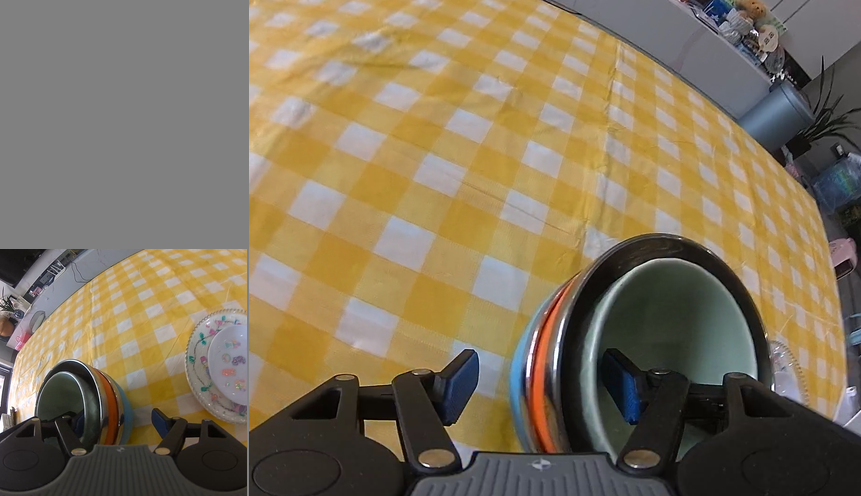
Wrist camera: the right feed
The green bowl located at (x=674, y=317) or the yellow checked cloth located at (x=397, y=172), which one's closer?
the green bowl
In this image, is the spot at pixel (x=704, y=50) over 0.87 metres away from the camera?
yes
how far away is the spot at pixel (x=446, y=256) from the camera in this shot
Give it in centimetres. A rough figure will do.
around 20 centimetres
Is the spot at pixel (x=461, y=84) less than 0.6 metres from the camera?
yes
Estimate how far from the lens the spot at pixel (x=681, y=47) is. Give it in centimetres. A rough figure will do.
around 136 centimetres
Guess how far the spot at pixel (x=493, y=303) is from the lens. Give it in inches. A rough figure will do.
around 8 inches
